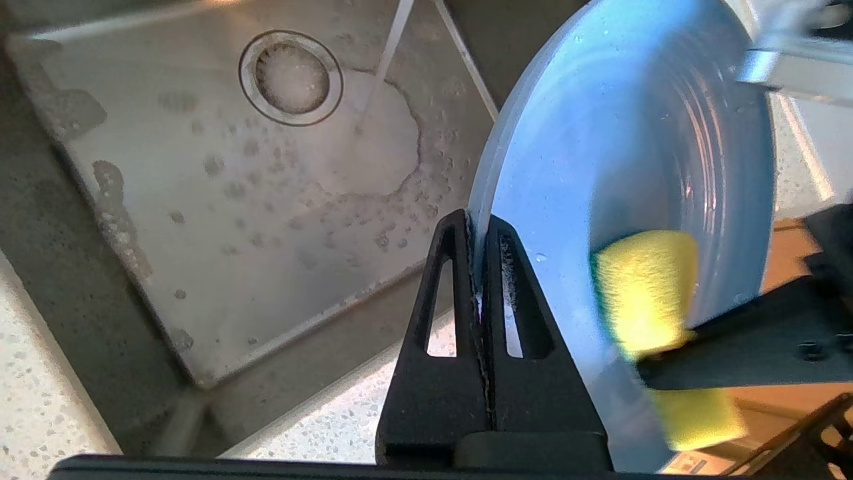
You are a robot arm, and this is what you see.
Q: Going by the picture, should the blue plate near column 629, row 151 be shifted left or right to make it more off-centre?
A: right
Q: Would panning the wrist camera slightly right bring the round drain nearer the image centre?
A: no
